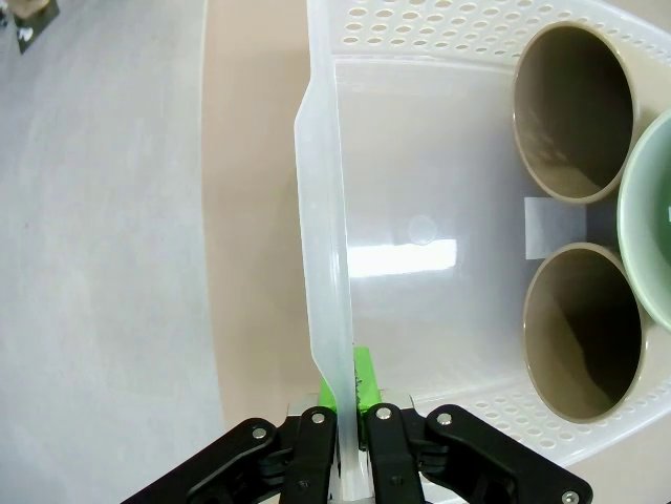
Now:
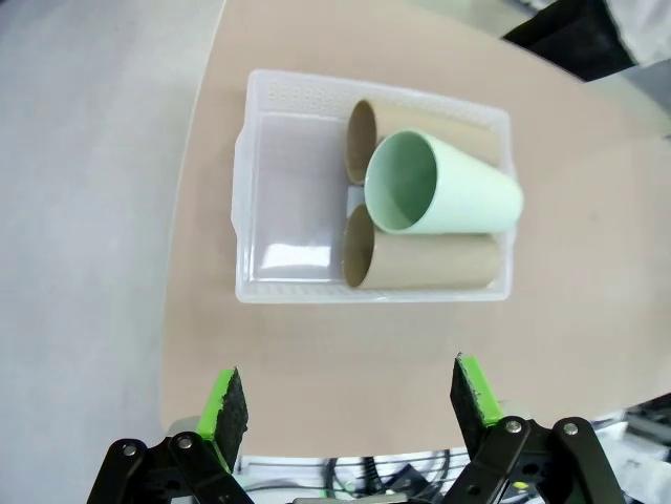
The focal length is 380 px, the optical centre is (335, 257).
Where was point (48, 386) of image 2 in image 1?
[161, 412]
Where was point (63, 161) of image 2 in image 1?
[136, 181]
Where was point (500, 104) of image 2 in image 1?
out of view
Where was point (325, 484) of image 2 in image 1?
out of view
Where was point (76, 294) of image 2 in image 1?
[176, 317]
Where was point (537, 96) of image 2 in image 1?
out of view
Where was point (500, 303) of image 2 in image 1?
out of view
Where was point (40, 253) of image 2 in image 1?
[131, 281]
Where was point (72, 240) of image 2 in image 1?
[163, 263]
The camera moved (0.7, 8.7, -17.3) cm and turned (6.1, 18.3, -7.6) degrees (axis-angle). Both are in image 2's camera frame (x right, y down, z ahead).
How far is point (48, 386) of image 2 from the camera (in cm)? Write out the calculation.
Match in image 1: (161, 412)
Lens distortion: too large to triangulate
Depth ≈ 103.1 cm
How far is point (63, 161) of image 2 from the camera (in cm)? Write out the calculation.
Match in image 1: (136, 181)
Lens distortion: too large to triangulate
Depth ≈ 104.9 cm
